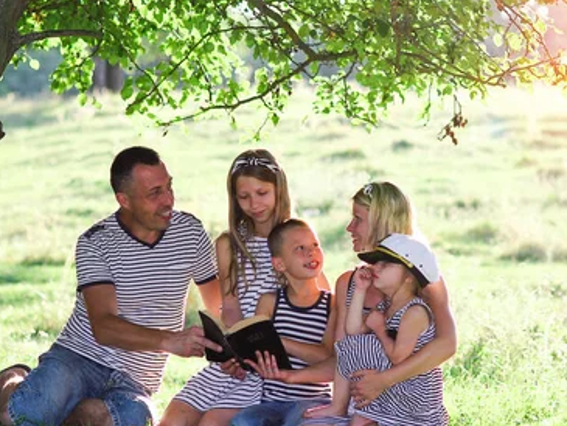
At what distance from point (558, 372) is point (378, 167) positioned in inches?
671

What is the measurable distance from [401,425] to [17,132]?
94.9ft

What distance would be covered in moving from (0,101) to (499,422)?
35.9 m

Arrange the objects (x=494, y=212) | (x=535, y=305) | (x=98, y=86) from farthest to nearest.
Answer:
(x=98, y=86)
(x=494, y=212)
(x=535, y=305)

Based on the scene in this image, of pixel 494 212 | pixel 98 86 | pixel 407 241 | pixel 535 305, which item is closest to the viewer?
pixel 407 241

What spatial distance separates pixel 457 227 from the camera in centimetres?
2028

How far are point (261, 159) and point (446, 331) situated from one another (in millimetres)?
1516

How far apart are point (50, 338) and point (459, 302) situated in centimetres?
408

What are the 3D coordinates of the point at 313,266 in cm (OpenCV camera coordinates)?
(17, 30, 760)

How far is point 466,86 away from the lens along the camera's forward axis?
8837mm

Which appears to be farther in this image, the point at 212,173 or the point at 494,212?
the point at 212,173

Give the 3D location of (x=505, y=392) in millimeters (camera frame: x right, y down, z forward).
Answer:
(1506, 1216, 9076)

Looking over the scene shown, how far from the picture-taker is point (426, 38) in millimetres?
8202

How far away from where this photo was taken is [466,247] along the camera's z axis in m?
18.9

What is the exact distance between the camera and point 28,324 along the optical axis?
14057 mm

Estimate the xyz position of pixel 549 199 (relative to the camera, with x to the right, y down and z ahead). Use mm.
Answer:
(4618, -230, 23220)

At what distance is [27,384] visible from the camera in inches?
304

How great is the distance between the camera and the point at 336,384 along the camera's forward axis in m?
7.33

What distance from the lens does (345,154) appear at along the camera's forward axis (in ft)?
94.8

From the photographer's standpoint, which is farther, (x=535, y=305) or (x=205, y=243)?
(x=535, y=305)

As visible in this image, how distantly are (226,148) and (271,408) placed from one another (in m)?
22.3

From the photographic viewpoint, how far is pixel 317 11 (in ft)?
30.2

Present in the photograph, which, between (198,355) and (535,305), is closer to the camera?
(198,355)
